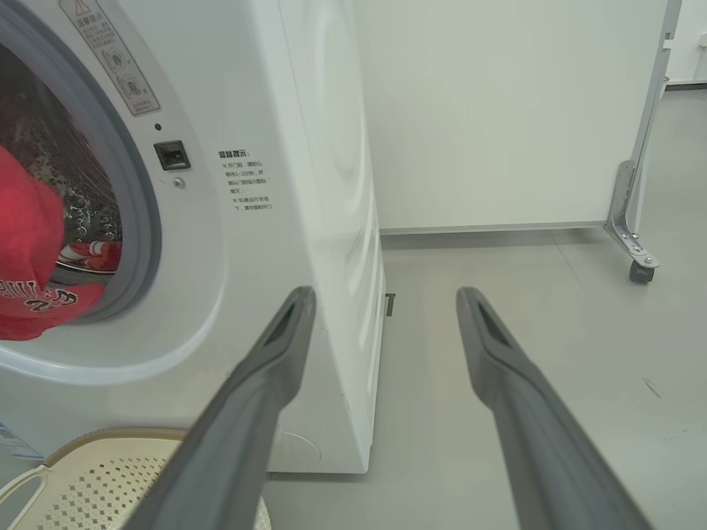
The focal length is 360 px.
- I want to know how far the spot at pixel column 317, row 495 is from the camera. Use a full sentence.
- The camera's distance to the spot at pixel column 317, row 495 comes out to 0.500 meters.
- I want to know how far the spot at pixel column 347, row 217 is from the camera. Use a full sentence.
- The camera's distance to the spot at pixel column 347, row 217 comes out to 0.477 meters.
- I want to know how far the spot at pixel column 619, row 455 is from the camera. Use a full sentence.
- The camera's distance to the spot at pixel column 619, row 455 comes out to 0.473 meters.
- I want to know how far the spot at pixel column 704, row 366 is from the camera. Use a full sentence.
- The camera's distance to the spot at pixel column 704, row 366 comes out to 0.572 meters.
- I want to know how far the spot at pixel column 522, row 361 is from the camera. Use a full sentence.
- The camera's distance to the spot at pixel column 522, row 361 comes out to 0.081 meters.
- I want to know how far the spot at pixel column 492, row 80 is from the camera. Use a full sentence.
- The camera's distance to the spot at pixel column 492, row 80 comes out to 0.793 meters.
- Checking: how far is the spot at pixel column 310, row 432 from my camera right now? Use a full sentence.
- Along the camera's viewing axis, the spot at pixel column 310, row 432 is 0.445 meters out.
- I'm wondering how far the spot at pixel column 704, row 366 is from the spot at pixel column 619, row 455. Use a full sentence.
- Going straight from the spot at pixel column 619, row 455 to the spot at pixel column 704, row 366 covers 0.273 meters.
